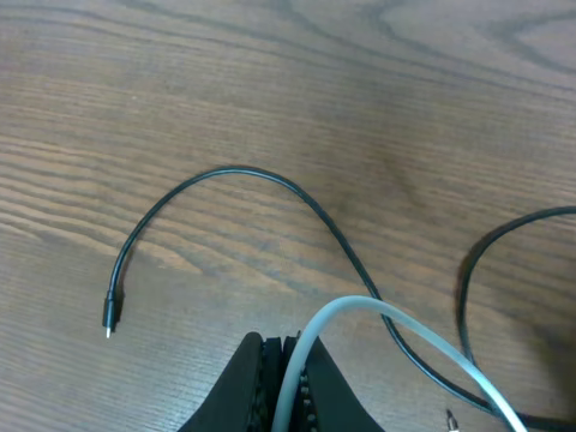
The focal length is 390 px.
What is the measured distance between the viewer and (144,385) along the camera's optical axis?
275 mm

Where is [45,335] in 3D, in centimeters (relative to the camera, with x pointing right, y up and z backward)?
(-18.2, -8.9, -28.7)

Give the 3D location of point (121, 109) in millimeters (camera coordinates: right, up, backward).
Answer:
(-143, 91, -332)

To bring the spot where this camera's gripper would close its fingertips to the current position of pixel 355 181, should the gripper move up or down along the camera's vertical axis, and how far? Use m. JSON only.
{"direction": "up", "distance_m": 0.060}

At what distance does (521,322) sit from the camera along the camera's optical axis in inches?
10.74

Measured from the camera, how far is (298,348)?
0.08 m

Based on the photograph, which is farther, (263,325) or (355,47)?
(355,47)

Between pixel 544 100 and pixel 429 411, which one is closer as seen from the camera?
pixel 429 411

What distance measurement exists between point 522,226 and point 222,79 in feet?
0.87

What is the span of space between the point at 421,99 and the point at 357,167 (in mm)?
80

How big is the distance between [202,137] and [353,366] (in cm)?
21.2

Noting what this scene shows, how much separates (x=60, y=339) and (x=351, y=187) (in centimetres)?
24.7

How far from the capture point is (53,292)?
11.60 inches

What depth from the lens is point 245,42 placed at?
34.2cm

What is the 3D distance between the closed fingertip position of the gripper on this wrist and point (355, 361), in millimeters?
196

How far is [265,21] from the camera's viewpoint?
0.35 m

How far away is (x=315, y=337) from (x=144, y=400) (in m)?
0.24

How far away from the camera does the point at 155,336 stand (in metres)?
0.28

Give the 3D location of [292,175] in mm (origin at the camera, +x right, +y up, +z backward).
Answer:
(3, 32, -309)

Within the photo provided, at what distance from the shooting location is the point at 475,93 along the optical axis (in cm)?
31.8

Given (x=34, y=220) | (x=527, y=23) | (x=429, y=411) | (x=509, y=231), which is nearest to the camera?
(x=429, y=411)

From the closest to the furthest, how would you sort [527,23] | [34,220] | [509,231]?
[509,231], [34,220], [527,23]

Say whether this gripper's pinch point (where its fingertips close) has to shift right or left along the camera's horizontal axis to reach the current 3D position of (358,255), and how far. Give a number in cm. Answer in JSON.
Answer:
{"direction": "right", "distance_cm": 5.4}

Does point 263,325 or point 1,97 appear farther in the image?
point 1,97

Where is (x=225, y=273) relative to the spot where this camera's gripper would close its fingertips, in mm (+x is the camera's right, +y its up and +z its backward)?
(-45, -9, -197)

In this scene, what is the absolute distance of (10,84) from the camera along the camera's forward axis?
345 mm

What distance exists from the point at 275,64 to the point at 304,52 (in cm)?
2.7
